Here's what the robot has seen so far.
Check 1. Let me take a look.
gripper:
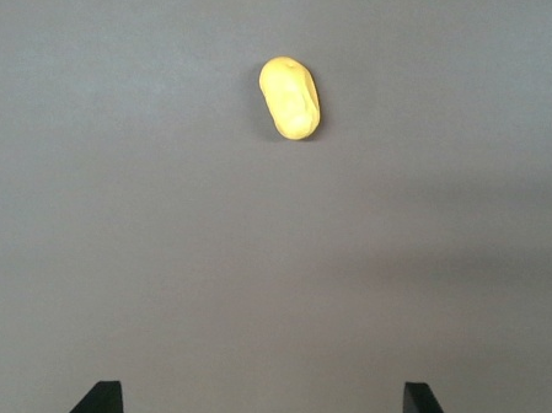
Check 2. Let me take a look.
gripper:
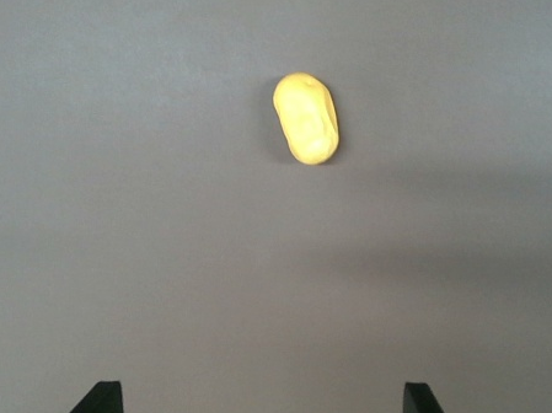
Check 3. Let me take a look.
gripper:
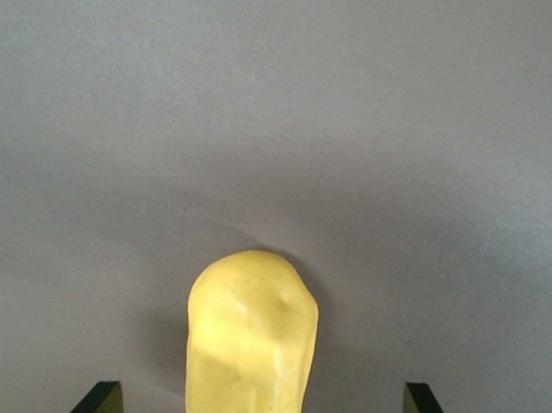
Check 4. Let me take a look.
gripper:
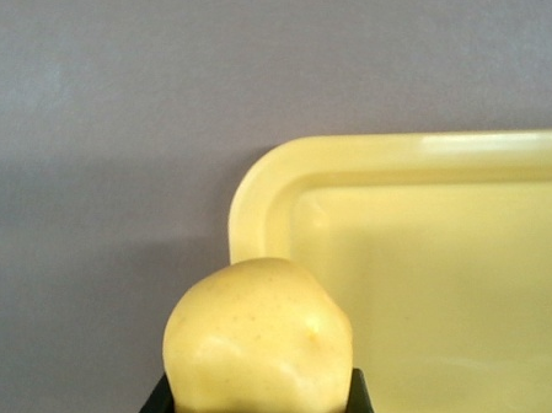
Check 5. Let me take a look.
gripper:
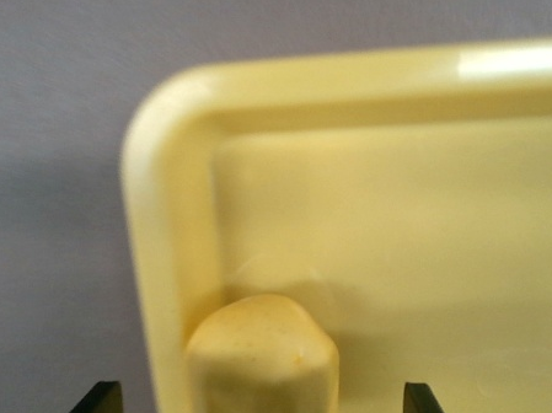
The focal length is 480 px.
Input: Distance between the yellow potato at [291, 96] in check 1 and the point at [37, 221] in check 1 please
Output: 14.7 inches
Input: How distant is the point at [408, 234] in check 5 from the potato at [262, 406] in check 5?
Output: 3.4 inches
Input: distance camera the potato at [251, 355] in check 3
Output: 6.3 inches
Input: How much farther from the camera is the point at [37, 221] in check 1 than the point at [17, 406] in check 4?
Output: 15.1 inches
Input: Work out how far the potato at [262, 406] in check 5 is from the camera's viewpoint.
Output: 6.9 inches
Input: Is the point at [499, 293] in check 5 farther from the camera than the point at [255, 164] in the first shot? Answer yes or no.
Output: no
